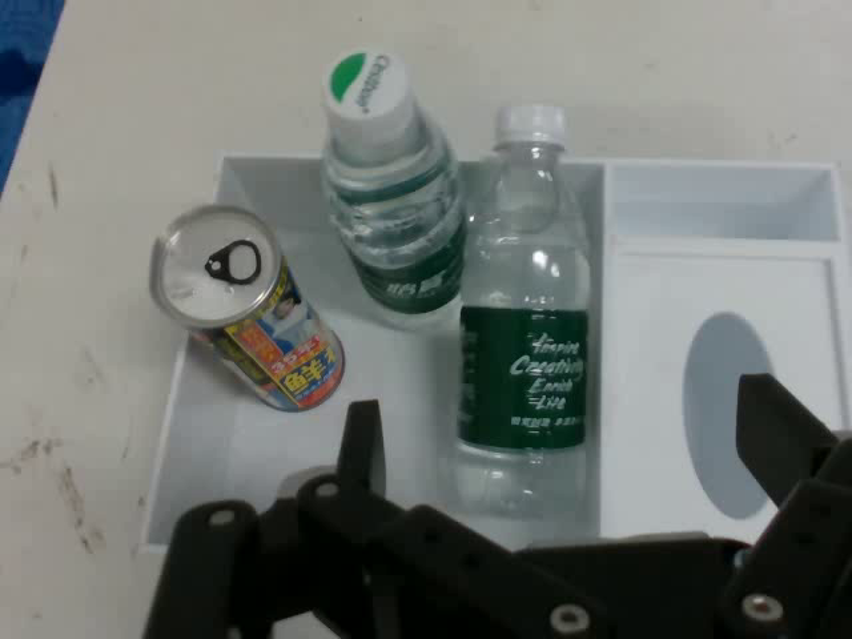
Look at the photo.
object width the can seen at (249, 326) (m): 0.05
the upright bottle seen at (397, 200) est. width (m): 0.05
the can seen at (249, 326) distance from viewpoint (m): 0.32
